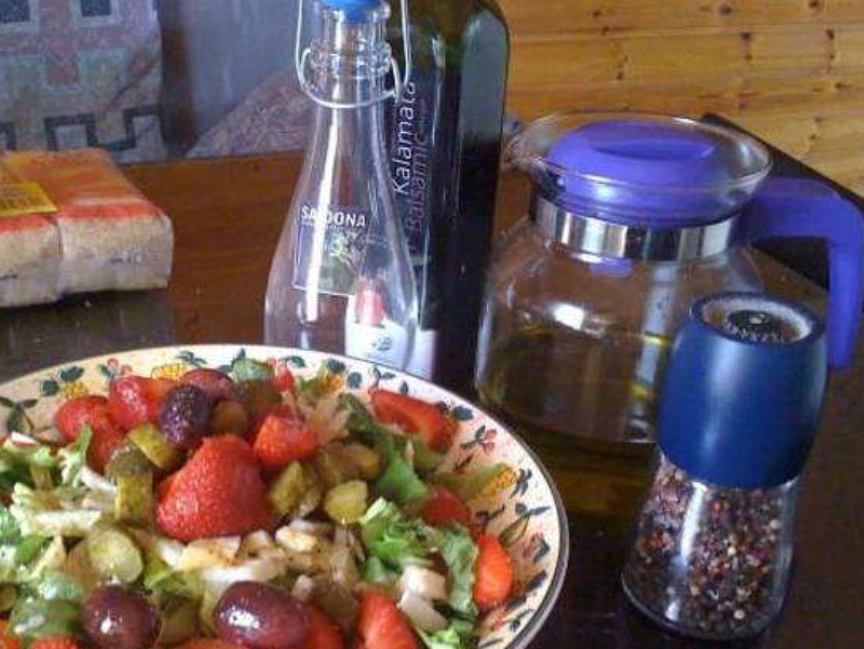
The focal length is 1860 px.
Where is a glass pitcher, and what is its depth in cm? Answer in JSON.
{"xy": [631, 281], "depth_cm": 84.3}
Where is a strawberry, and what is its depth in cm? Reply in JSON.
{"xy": [216, 494], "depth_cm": 71.8}
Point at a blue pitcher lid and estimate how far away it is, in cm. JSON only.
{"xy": [642, 168], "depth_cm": 78.3}
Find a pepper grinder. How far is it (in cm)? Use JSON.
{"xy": [728, 467], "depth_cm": 73.0}
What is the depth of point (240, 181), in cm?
114.4
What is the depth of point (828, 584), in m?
0.79
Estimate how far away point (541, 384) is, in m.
0.88
